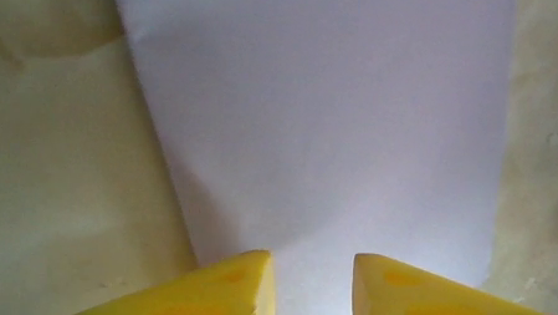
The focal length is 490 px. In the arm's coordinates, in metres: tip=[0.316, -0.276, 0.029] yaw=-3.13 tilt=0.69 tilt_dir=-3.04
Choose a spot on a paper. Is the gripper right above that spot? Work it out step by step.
Paper: at (318, 44)
Spot straight below the gripper: (274, 241)
Error right in the picture ≈ 0.010 m
Error up in the picture ≈ 0.042 m
Picture right, in the arm's axes = (cos(yaw), sin(yaw)) = (cos(-3.13), sin(-3.13)) = (-1.000, -0.012)
Picture up, in the arm's axes = (-sin(yaw), cos(yaw)) = (0.012, -1.000)
Move = error right * picture right + error up * picture up = 0.010 * (-1.000, -0.012) + 0.042 * (0.012, -1.000) = (-0.009, -0.042) m
New position = tip + move = (0.316, -0.276) + (-0.009, -0.042) = (0.307, -0.318) m
Distance to move = sqrt((-0.009)^2 + (-0.042)^2) = 0.043 m
Lined up (within 0.02 m)? 0.043 >= 0.02, so no
